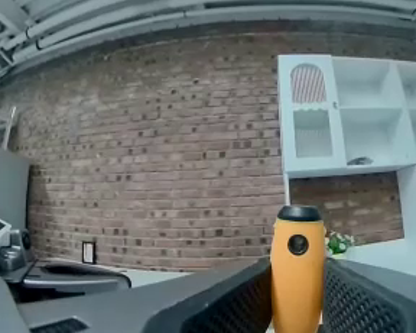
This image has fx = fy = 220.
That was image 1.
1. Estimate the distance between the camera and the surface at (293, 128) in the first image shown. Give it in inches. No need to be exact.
Its depth is about 37 inches.
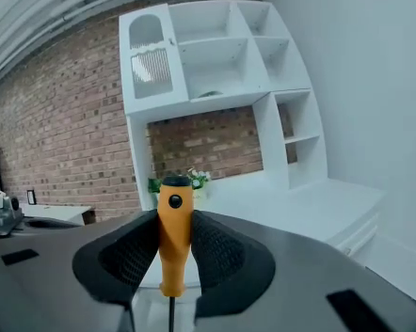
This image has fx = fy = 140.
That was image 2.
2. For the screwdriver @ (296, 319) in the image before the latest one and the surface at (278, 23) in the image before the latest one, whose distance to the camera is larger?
The surface at (278, 23) in the image before the latest one is further.
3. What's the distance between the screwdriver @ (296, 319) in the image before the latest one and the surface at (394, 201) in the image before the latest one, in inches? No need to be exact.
About 54 inches.
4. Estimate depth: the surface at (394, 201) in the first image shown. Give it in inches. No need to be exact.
The depth is 38 inches.
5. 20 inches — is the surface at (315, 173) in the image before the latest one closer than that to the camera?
nope
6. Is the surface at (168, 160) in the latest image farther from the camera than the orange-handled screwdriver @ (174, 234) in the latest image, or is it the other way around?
I think the surface at (168, 160) in the latest image.
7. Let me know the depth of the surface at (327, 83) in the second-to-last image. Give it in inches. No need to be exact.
About 37 inches from the camera.
